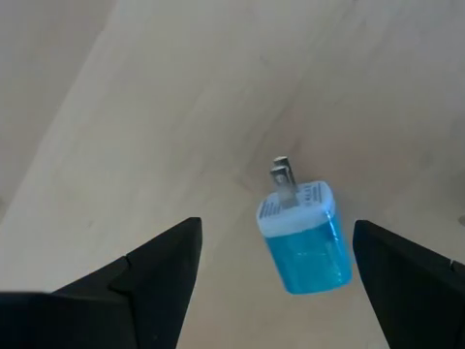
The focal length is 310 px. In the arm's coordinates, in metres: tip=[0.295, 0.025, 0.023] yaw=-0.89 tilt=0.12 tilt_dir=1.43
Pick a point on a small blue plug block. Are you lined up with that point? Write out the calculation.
Small blue plug block: at (306, 246)
Going straight down, the gripper lands at: (276, 227)
Offset right in the image ≈ 0.011 m
Offset up in the image ≈ -0.007 m
Image right, in the arm's axes = (cos(yaw), sin(yaw)) = (cos(-0.89), sin(-0.89)) = (0.629, -0.777)
Image up, in the arm's axes = (-sin(yaw), cos(yaw)) = (0.777, 0.629)
Move = offset right × image right + offset up × image up = 0.011 × (0.629, -0.777) + (-0.007) × (0.777, 0.629) = (0.001, -0.013) m
Target = tip + move = (0.295, 0.025) + (0.001, -0.013) = (0.296, 0.012) m
Length of the move = √(0.001² + (-0.013)²) = 0.013 m
Lined up (within 0.02 m)? 0.013 < 0.02, so yes
